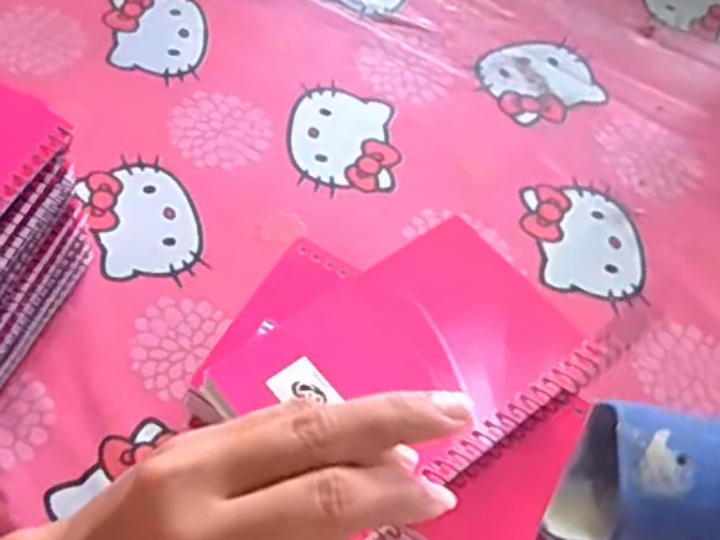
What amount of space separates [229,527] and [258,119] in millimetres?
370

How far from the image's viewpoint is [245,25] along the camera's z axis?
58.7 cm

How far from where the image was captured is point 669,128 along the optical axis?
61.1 centimetres

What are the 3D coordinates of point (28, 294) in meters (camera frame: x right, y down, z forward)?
(-0.172, 0.012, 0.405)

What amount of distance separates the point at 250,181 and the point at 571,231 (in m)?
0.20

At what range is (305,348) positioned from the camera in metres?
0.31

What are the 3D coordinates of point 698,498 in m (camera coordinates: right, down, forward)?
(0.154, 0.106, 0.419)

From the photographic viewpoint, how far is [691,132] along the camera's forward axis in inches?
24.09

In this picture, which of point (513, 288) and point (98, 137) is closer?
point (513, 288)

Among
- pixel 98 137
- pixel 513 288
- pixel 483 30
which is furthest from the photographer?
pixel 483 30

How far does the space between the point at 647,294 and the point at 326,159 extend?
212 mm

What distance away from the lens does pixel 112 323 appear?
0.45 m

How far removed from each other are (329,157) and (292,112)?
0.04 metres

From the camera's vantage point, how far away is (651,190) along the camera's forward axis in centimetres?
57.7

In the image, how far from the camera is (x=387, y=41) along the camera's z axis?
1.967 feet

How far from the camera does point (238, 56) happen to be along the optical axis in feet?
1.87

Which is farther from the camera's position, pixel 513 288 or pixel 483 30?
pixel 483 30

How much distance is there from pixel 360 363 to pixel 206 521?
0.10 m

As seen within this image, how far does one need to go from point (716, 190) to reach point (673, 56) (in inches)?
4.67

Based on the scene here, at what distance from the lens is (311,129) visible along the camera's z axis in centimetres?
54.9

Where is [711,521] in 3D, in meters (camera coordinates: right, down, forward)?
(0.159, 0.117, 0.417)

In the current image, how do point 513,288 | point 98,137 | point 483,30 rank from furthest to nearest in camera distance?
point 483,30 → point 98,137 → point 513,288
